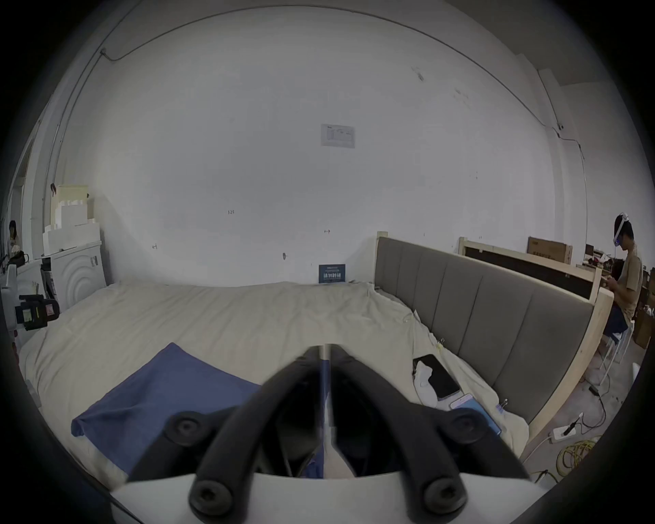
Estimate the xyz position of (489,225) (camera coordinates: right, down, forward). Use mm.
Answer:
(1587, -363, 1452)

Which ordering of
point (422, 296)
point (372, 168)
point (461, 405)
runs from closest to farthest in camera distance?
point (461, 405), point (422, 296), point (372, 168)

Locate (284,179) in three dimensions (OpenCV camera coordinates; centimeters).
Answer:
(-26.9, -51.5, 111.0)

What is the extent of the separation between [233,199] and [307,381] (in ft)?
4.083

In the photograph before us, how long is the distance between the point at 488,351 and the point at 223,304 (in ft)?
3.471

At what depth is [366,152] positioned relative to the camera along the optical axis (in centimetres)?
114.8

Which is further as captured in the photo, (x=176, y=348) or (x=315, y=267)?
(x=315, y=267)

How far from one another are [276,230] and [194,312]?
673 millimetres

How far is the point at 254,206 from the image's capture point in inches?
43.90

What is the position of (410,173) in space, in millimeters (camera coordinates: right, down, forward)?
(600, -643, 1225)

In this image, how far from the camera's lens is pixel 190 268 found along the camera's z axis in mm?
1113

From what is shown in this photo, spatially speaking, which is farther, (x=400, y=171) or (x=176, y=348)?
(x=400, y=171)

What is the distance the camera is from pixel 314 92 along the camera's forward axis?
991 millimetres

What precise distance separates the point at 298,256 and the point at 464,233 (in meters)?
1.417

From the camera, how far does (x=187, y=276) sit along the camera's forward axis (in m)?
1.117

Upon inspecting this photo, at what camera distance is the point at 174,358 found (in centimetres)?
43.0

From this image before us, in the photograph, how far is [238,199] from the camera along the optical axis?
1.087m

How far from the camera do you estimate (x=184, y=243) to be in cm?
107.4

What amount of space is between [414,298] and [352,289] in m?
0.417

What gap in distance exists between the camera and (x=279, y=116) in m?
1.003

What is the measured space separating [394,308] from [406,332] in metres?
0.179

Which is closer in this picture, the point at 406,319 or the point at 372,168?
the point at 406,319

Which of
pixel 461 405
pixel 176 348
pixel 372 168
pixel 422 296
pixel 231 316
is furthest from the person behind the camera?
pixel 372 168
